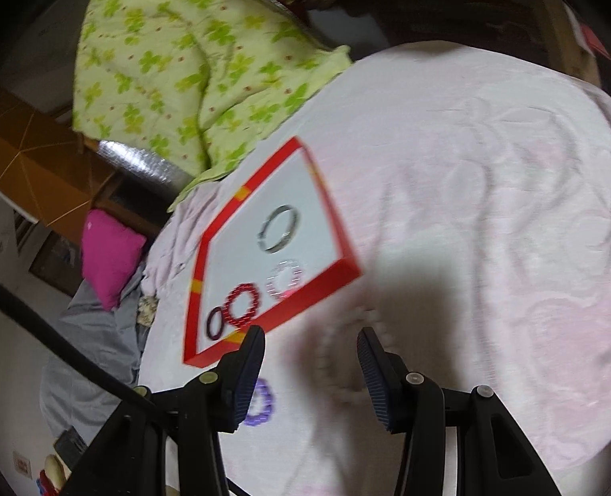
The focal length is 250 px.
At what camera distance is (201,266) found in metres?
0.411

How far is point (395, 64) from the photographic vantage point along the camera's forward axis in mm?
337

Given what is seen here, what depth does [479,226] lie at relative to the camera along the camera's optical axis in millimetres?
137

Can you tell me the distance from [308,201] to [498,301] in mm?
226

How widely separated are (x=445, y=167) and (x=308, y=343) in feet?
0.634

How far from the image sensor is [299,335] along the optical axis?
20.5 centimetres

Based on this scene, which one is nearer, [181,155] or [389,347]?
[389,347]

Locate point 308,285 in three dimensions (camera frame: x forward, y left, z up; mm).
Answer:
(188, -2, -29)

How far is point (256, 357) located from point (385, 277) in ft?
0.370

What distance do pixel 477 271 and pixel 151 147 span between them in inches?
44.65

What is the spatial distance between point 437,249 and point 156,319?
2.513ft

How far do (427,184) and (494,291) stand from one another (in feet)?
0.360

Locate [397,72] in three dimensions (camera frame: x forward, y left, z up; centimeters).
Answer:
(31.5, -15.2, 30.0)

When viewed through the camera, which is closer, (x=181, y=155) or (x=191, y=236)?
(x=191, y=236)

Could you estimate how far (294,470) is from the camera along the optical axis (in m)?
0.140

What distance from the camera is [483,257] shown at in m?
0.127

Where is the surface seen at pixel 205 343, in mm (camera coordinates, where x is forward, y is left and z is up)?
(307, 143, -133)

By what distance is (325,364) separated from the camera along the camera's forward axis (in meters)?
0.172

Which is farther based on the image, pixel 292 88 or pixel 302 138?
pixel 292 88

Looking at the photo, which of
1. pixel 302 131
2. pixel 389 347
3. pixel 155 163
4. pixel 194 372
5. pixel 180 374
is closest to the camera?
pixel 389 347

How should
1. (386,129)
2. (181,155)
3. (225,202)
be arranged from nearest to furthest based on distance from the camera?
1. (386,129)
2. (225,202)
3. (181,155)

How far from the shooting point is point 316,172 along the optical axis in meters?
0.281

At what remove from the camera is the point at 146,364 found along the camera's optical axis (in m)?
0.564
